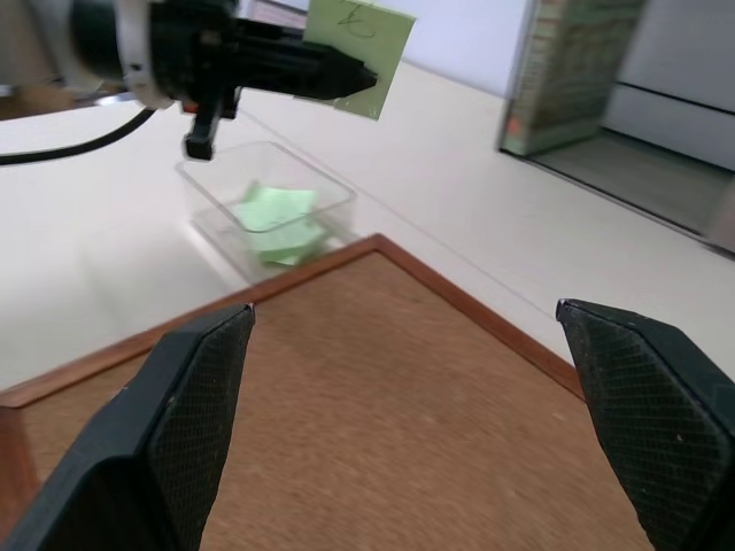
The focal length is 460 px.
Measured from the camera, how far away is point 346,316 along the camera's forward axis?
312mm

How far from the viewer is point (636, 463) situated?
0.242 feet

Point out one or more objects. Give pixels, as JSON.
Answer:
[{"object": "clear box", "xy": [206, 185]}]

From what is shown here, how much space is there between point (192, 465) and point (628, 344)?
0.241 feet

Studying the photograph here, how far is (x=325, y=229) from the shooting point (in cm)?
35.8

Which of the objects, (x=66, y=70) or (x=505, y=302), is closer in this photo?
(x=66, y=70)

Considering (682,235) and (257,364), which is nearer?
(257,364)

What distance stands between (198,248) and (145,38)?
0.208 meters

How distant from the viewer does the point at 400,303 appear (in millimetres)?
325

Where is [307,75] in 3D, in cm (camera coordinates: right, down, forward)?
(-2.8, -10.1, 22.6)

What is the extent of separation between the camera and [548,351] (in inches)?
11.39

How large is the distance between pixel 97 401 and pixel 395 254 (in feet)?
0.754

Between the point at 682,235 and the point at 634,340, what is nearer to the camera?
the point at 634,340

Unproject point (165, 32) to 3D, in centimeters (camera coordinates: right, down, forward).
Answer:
(-8.8, -10.9, 20.0)

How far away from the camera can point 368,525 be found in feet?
0.669

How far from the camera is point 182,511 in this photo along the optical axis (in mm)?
65

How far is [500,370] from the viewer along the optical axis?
0.914ft

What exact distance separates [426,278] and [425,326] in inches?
2.00
